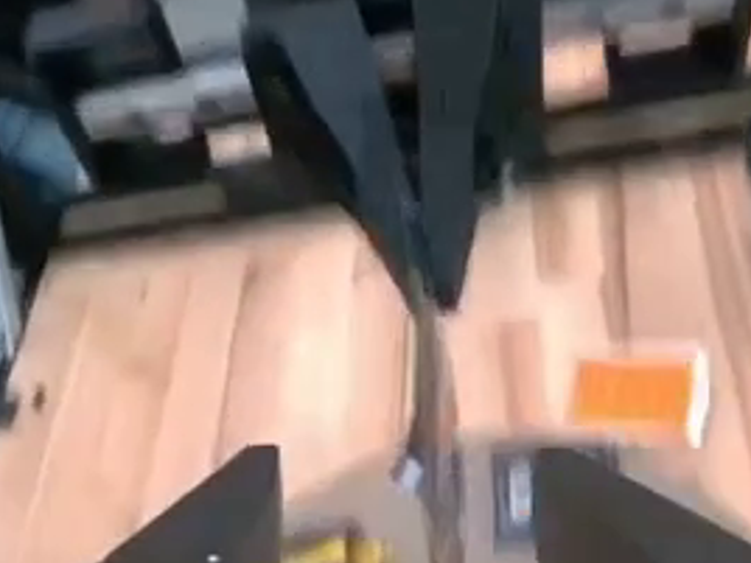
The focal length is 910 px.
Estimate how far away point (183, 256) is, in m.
0.769
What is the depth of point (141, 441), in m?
0.662
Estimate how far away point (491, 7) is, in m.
0.206
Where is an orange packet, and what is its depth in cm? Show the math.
Position in the image: (640, 396)
Opposite edges: (575, 379), (708, 398)
Apparent size = √((708 − 575)² + (398 − 379)²) = 134 px
Physical size ≈ 8.0 cm
Distance from the camera = focal length × physical size ÷ apparent size = 910 × 8.0 ÷ 134 = 54.3 cm
